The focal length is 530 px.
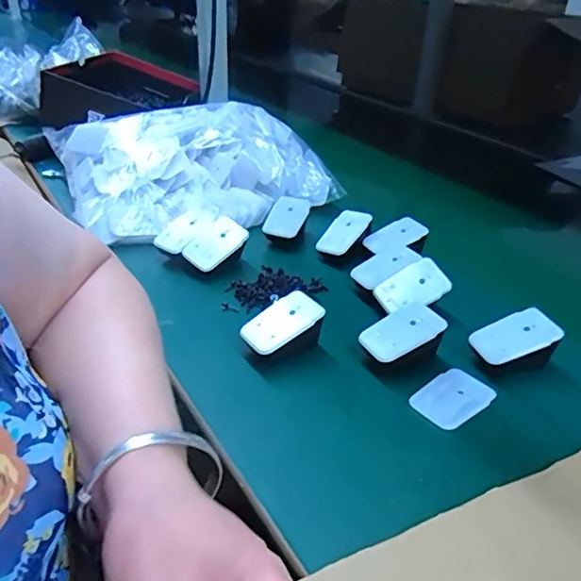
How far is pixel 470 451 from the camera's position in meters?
0.386

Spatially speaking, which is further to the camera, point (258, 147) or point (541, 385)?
point (258, 147)

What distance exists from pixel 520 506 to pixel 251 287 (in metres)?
0.319

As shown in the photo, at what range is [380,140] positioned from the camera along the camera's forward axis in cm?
135.0

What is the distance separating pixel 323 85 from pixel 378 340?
1.214 metres

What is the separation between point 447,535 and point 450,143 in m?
1.063

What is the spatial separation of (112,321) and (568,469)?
32.7cm

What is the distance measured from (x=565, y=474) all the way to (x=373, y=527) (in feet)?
0.476

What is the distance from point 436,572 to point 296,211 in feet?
1.444

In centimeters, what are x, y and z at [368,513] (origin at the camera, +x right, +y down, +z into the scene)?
(5.0, 14.4, 34.2)

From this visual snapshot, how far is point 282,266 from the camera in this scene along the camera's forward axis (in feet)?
1.961

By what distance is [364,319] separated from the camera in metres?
0.532

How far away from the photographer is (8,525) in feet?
0.739

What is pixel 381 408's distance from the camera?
42.8cm

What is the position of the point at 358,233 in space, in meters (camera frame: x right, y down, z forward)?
(0.080, -0.067, 0.617)

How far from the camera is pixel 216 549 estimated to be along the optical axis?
0.202 metres

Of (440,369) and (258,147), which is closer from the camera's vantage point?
(440,369)

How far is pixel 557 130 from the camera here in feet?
4.099

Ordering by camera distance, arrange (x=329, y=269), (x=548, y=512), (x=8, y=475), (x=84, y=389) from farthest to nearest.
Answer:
1. (x=329, y=269)
2. (x=548, y=512)
3. (x=84, y=389)
4. (x=8, y=475)

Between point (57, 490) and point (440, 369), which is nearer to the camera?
point (57, 490)

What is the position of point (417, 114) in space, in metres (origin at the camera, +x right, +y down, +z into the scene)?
(0.300, -0.416, 1.250)

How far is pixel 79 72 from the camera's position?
845mm

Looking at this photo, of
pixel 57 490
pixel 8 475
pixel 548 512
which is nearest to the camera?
pixel 8 475
